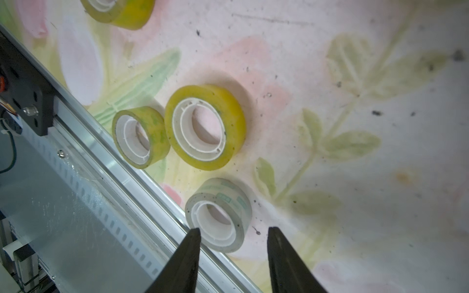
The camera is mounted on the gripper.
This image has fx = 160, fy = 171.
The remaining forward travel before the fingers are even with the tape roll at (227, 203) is 1.5 centimetres.
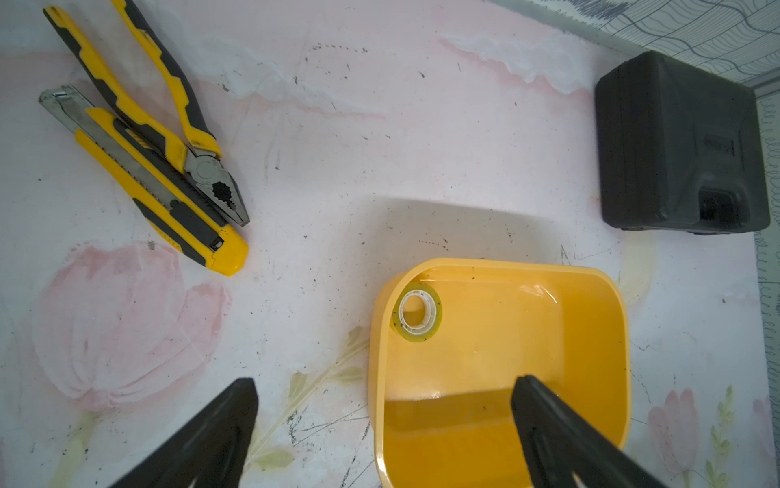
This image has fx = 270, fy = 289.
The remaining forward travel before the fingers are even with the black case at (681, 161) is 24.6 centimetres.
